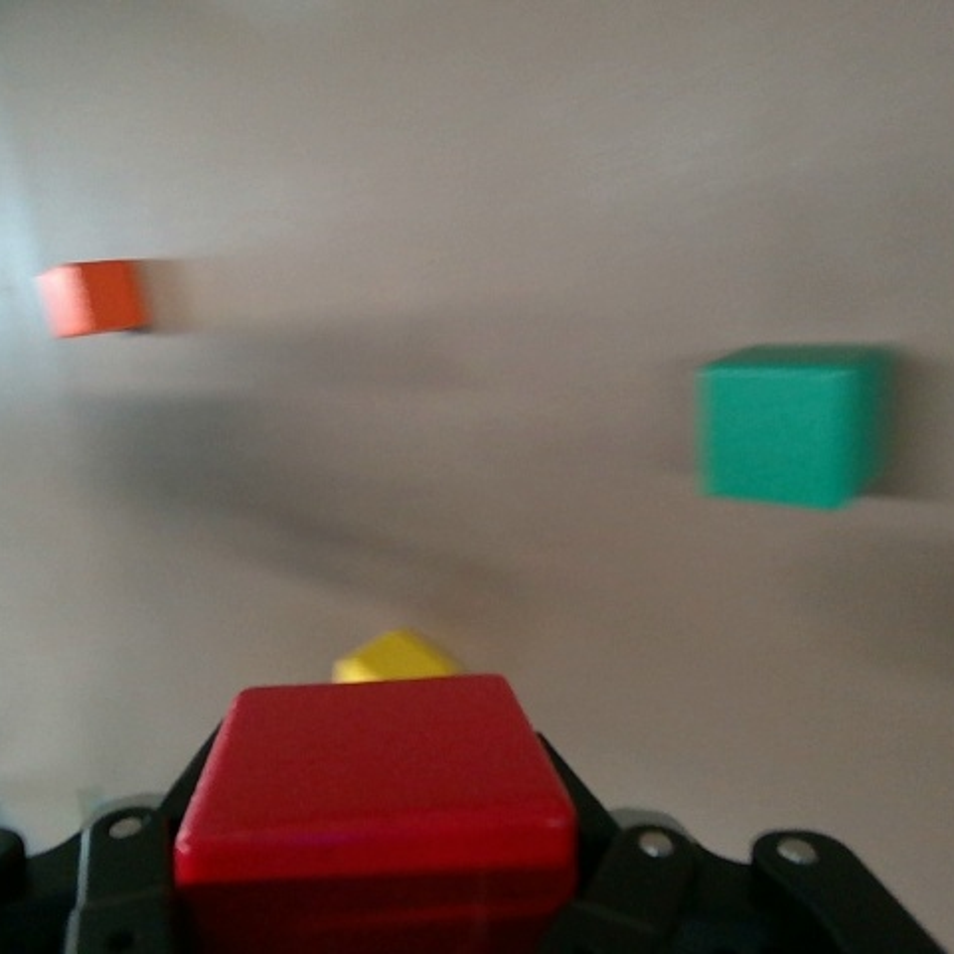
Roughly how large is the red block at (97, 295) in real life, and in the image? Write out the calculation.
Real size ≈ 7.7 cm
Opposite edges: (44, 303), (141, 290)
Size in pixels = sqrt((141 - 44)^2 + (303 - 290)^2) = 98 px
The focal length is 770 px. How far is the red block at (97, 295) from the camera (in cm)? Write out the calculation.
Depth = focal length * real size / size in pixels = 770 * 7.7 / 98 = 60.5 cm
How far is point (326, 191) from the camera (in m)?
0.434
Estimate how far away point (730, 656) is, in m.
0.349
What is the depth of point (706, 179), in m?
0.301
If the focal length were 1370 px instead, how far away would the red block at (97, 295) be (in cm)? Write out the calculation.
Depth = focal length * real size / size in pixels = 1370 * 7.7 / 98 = 107.6 cm
